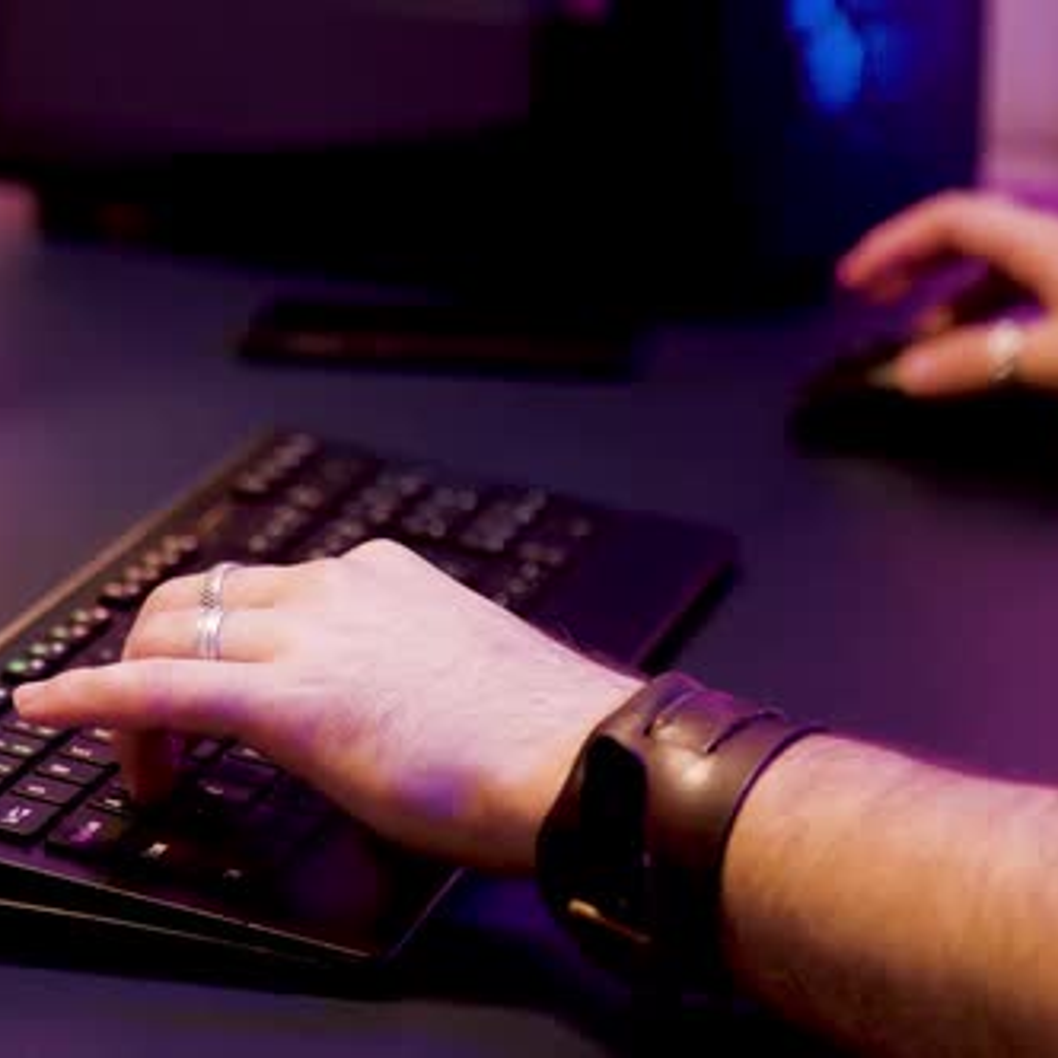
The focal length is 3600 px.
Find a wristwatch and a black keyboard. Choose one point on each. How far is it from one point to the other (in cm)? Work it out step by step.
Wristwatch: pixel (658, 830), depth ≈ 82.3 cm
Black keyboard: pixel (231, 798), depth ≈ 87.6 cm
Offset in the image plane ≈ 9.6 cm
Depth offset = 87.6 - 82.3 = 5.3 cm
Straight-line distance = sqrt(offset in the image plane^2 + depth offset^2) = sqrt(9.6^2 + 5.3^2) = 11.0 cm
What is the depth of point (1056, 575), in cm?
105.0
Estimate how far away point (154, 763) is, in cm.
87.1
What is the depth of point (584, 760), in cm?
82.9
